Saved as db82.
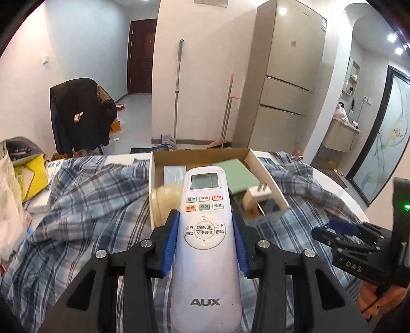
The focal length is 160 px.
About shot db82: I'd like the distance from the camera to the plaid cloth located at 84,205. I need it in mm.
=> 214mm.
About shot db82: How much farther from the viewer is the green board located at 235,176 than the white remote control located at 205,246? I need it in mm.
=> 226mm.
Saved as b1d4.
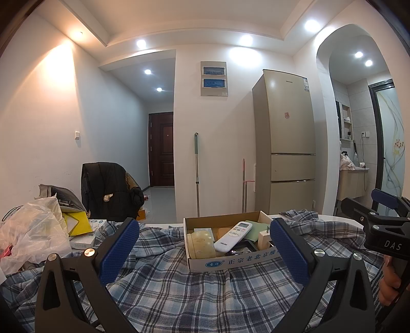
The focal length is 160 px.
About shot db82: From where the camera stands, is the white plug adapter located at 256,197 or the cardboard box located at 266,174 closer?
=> The white plug adapter.
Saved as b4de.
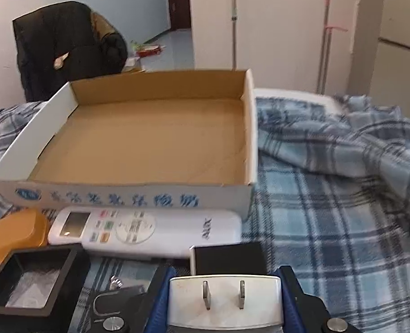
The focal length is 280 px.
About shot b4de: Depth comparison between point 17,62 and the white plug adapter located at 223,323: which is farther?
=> Point 17,62.
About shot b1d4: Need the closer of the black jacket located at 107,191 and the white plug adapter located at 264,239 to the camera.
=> The white plug adapter.
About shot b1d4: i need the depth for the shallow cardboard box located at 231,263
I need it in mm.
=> 264mm.
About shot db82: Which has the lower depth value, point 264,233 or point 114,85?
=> Point 264,233.
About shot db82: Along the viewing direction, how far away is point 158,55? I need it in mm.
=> 1146mm.
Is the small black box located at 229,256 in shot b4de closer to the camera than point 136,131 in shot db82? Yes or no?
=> Yes.
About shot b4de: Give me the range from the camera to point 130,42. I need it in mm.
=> 3052mm.
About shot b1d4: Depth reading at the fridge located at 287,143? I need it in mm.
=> 1254mm.
